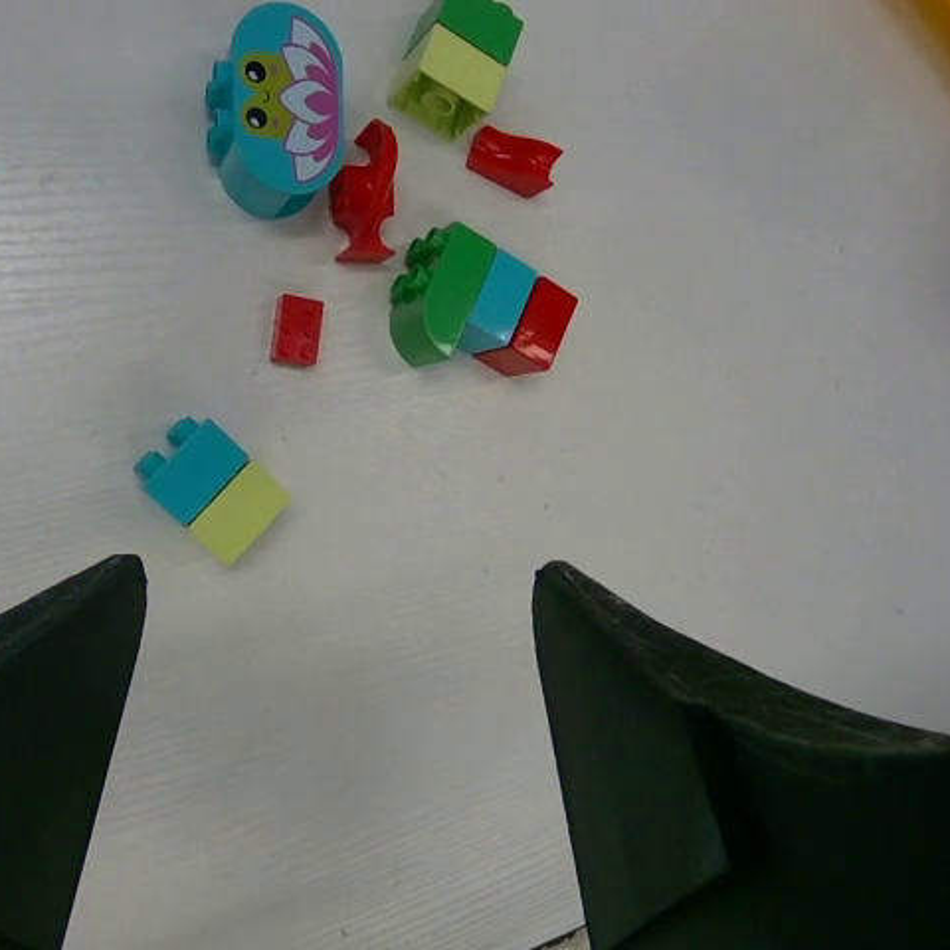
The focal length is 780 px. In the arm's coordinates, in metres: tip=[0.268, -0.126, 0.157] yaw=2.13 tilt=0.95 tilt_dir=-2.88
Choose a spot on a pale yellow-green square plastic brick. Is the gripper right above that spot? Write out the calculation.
Pale yellow-green square plastic brick: at (254, 499)
Spot straight below the gripper: (219, 540)
Gap right in the image ≈ 0.011 m
Gap up in the image ≈ 0.013 m
Image right, in the arm's axes = (cos(yaw), sin(yaw)) = (cos(2.13), sin(2.13)) = (-0.531, 0.848)
Image up, in the arm's axes = (-sin(yaw), cos(yaw)) = (-0.848, -0.531)
Move = gap right * image right + gap up * image up = 0.011 * (-0.531, 0.848) + 0.013 * (-0.848, -0.531) = (-0.017, 0.002) m
Target = tip + move = (0.268, -0.126) + (-0.017, 0.002) = (0.251, -0.124) m
Distance to move = sqrt((-0.017)^2 + 0.002^2) = 0.017 m
Lined up (within 0.02 m)? 0.017 < 0.02, so yes
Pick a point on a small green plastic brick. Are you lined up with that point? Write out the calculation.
Small green plastic brick: at (434, 295)
Spot straight below the gripper: (219, 540)
Gap right in the image ≈ 0.075 m
Gap up in the image ≈ 0.086 m
Image right, in the arm's axes = (cos(yaw), sin(yaw)) = (cos(2.13), sin(2.13)) = (-0.531, 0.848)
Image up, in the arm's axes = (-sin(yaw), cos(yaw)) = (-0.848, -0.531)
Move = gap right * image right + gap up * image up = 0.075 * (-0.531, 0.848) + 0.086 * (-0.848, -0.531) = (-0.113, 0.018) m
Target = tip + move = (0.268, -0.126) + (-0.113, 0.018) = (0.155, -0.108) m
Distance to move = sqrt((-0.113)^2 + 0.018^2) = 0.114 m
Lined up (within 0.02 m)? 0.114 >= 0.02, so no
